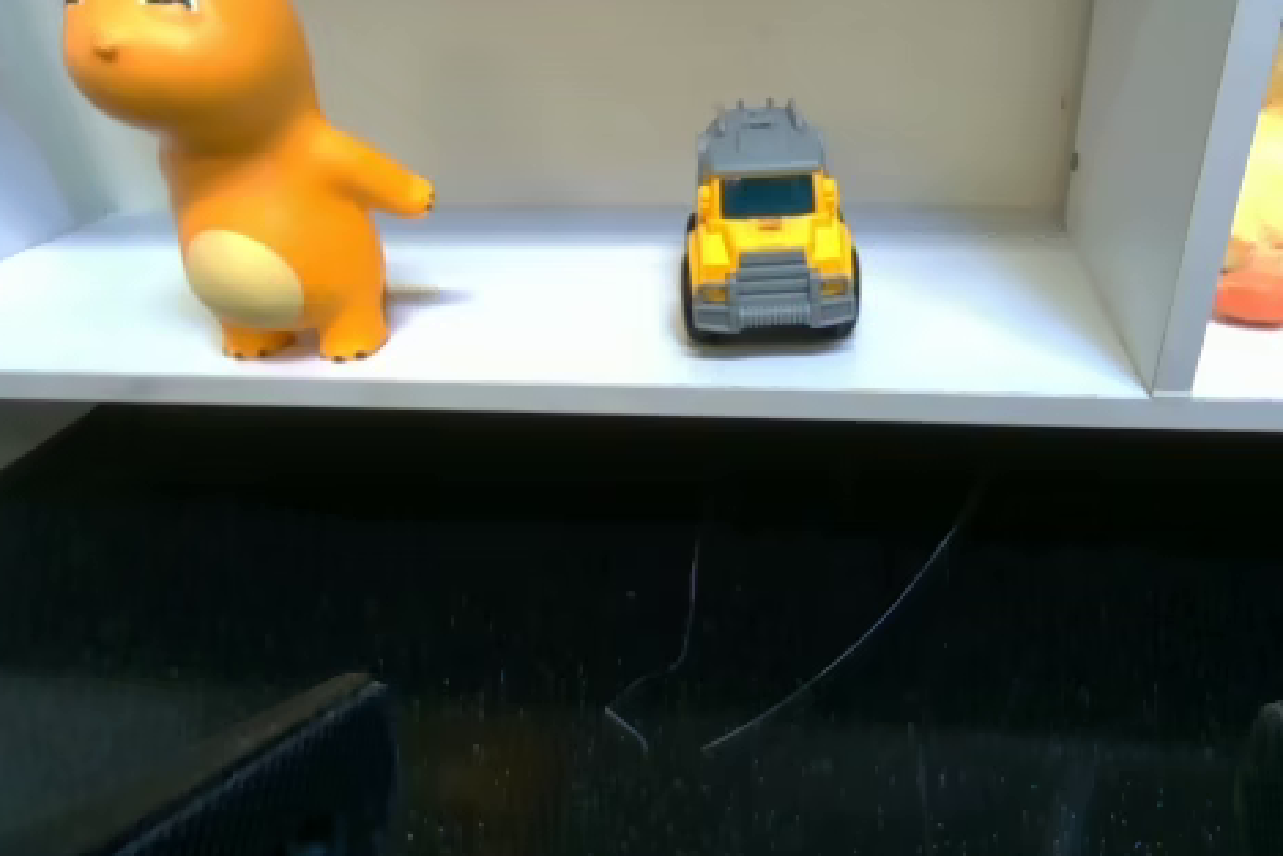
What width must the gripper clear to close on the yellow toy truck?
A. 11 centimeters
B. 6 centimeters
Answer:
B
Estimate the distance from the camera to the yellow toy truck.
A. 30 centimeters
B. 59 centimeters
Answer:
A
